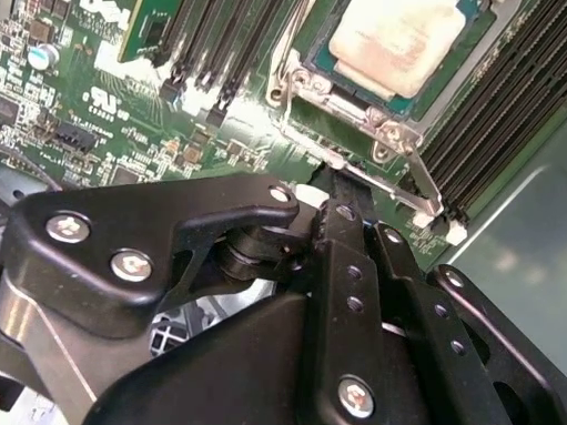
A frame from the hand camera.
farther from camera (point <361, 343> vs the thin lever rod near <425, 180>) = thin lever rod near <425, 180>
depth gap point <59, 119> vs point <162, 368> (centimeters) = 14.1
depth at the cpu cover near <384, 135> (centimeters) = 19.3
distance from camera to point <458, 209> (centimeters) = 21.0
